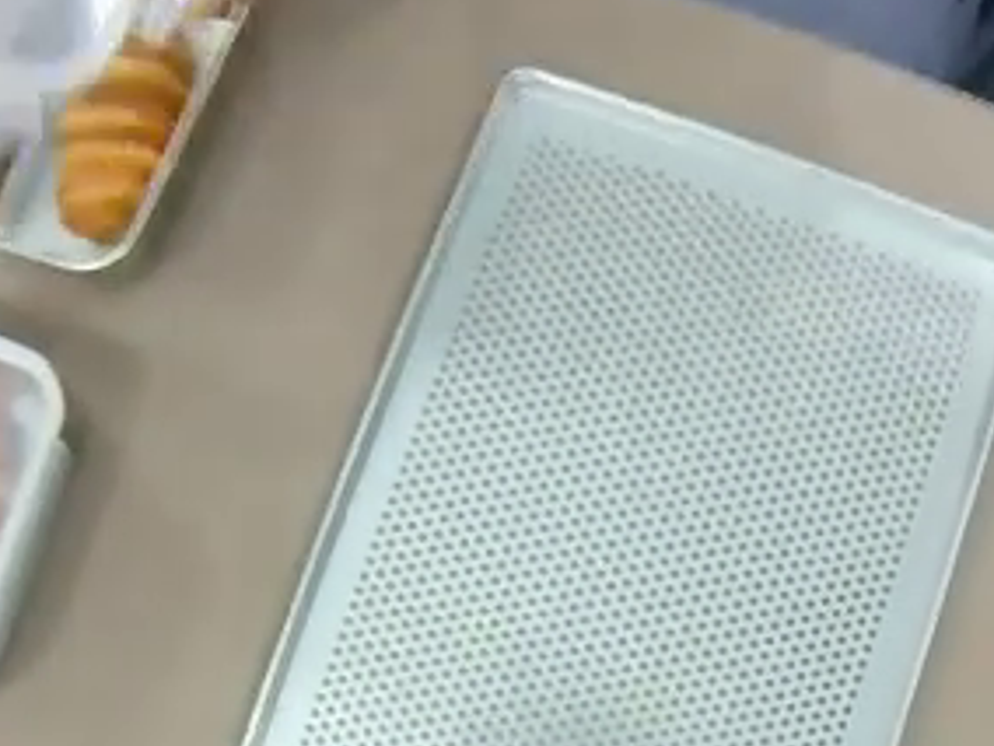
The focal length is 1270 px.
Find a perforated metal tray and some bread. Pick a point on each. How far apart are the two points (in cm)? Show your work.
Perforated metal tray: at (621, 590), depth ~ 63.4 cm
Bread: at (110, 134), depth ~ 60.5 cm
Offset in the image plane ~ 35.8 cm
Depth offset = 63.4 - 60.5 = 2.9 cm
Straight-line distance = sqrt(offset in the image plane**2 + depth offset**2) = sqrt(35.8**2 + 2.9**2) = 35.9 cm
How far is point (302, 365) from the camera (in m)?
0.639
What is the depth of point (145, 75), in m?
0.607
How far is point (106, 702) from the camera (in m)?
0.613
